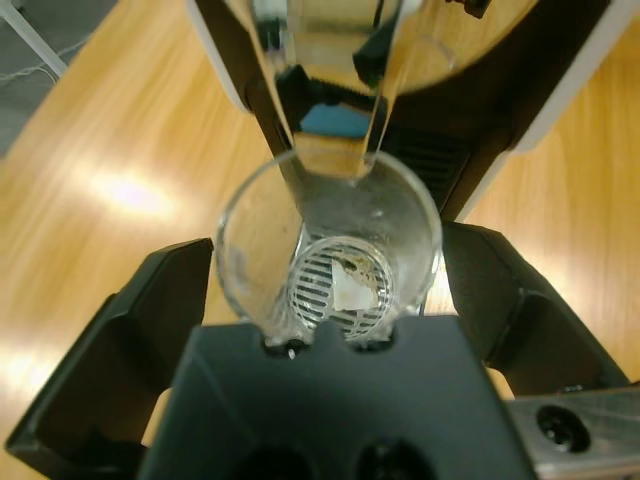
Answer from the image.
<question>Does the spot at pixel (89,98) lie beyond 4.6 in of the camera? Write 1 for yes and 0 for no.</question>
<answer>1</answer>
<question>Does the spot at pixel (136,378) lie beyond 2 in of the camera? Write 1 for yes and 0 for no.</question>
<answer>1</answer>
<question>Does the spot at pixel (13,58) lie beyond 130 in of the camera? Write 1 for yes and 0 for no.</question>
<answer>0</answer>
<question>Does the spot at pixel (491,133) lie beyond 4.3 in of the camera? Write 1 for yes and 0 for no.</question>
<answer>0</answer>
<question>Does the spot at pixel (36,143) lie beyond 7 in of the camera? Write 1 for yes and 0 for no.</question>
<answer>1</answer>
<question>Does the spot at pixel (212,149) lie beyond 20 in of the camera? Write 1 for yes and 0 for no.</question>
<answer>0</answer>
